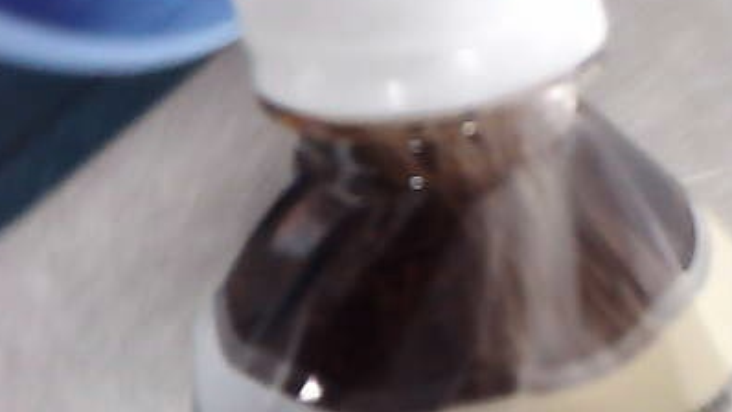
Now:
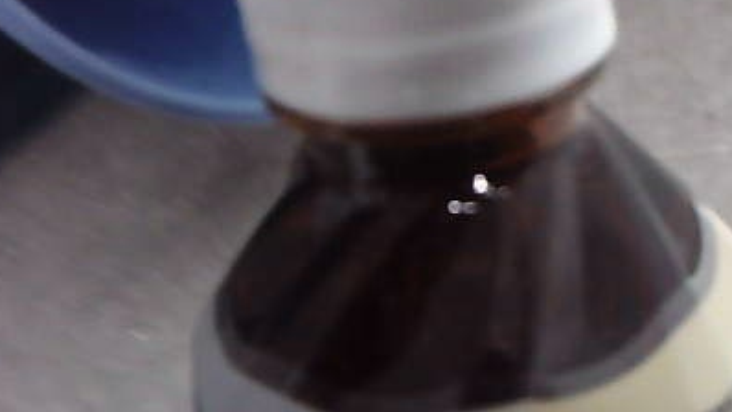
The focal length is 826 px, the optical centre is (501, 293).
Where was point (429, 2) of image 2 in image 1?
moved
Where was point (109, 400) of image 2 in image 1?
[178, 409]
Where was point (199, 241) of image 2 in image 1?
hidden
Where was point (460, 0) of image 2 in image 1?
moved
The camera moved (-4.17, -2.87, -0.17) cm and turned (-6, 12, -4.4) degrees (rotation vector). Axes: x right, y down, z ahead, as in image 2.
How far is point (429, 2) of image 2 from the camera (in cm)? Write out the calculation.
Match in image 1: it moved, so can't triangulate
Estimated depth ≈ 6.4 cm
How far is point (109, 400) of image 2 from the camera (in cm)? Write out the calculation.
Match in image 1: (178, 409)
Lens distortion: small
Without the rotation = (178, 409) rotated by (6, -12, 4.4) degrees = (-45, 295)
Parallax in x = -45 - 109 = -154 px
Pixels from centre = -45 - 501 = -546 px
Depth = (focal length × move right - pixels from centre × move ahead) / parallax = (826 × (-4.17) - (-546) × (-0.17)) / (-154) = (-3444.42 - 92.82) / (-154) = -3537.24 / (-154) = 23.0 cm
